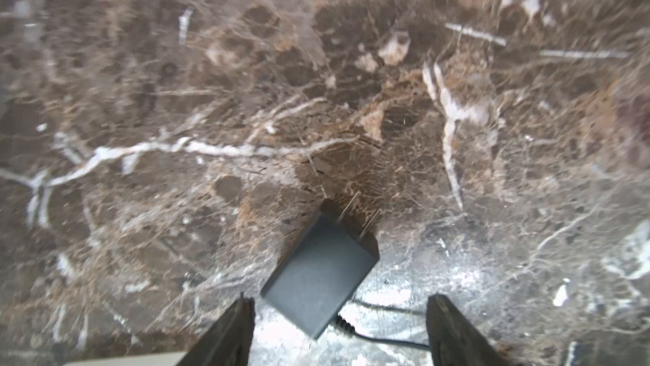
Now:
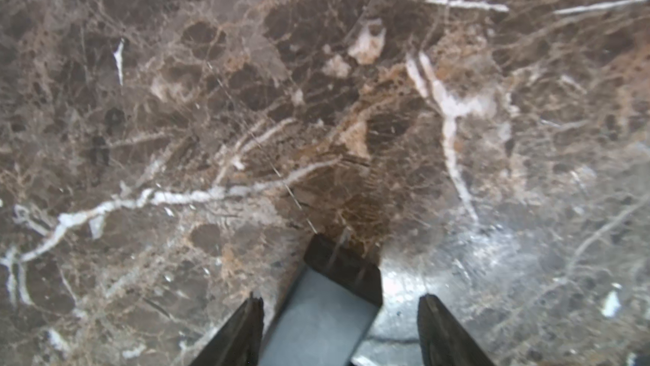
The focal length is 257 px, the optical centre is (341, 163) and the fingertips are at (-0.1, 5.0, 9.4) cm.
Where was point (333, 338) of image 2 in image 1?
[332, 283]
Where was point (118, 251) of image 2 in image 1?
[144, 189]
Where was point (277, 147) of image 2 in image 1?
[306, 119]
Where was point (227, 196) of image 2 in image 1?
[255, 154]
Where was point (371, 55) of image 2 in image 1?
[396, 59]
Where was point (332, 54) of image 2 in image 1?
[364, 52]
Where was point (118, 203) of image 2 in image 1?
[154, 145]
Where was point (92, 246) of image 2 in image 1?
[121, 181]
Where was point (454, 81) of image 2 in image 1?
[458, 91]
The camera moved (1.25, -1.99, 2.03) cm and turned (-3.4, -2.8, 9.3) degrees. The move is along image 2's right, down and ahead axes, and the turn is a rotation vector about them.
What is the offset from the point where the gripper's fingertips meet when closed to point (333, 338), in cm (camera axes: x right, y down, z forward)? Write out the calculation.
Match in image 1: (332, 283)
Lens distortion: small
Without the rotation = (332, 283) rotated by (3.4, 2.8, -9.3) degrees = (362, 264)
Parallax in y = 264 − 338 = -74 px
Pixels from centre = 264 − 163 = 101 px
Depth = (focal length × move down − pixels from centre × move ahead) / parallax = (257 × (-1.99) − 101 × 2.03) / (-74) = (-511.43 − 205.03) / (-74) = -716.46 / (-74) = 9.7 cm
Right of the camera ≈ -0.3 cm
Down from the camera ≈ 6.2 cm
Offset = (right, down, depth) − fingertips = (-0.3, 6.2, 9.7) − (-0.1, 5.0, 9.4) = (-0.2, 1.2, 0.3) cm
Would the fingertips close on that exact spot? maybe
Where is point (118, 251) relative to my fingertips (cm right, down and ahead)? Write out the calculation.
Match in image 1: (144, 189)
Lens distortion: small
Without the rotation = (144, 189) rotated by (3.4, 2.8, -9.3) degrees = (170, 202)
Parallax in x = 170 − 118 = 52 px
Pixels from centre = 170 − 341 = -171 px
Depth = (focal length × move right − pixels from centre × move ahead) / parallax = (257 × 1.25 − (-171) × 2.03) / 52 = (321.25 − (-347.13)) / 52 = 668.38 / 52 = 12.9 cm
Right of the camera ≈ -11.3 cm
Down from the camera ≈ 4.1 cm
Offset = (right, down, depth) − fingertips = (-11.3, 4.1, 12.9) − (-0.1, 5.0, 9.4) = (-11.2, -0.9, 3.5) cm
Would the fingertips close on that exact spot? no
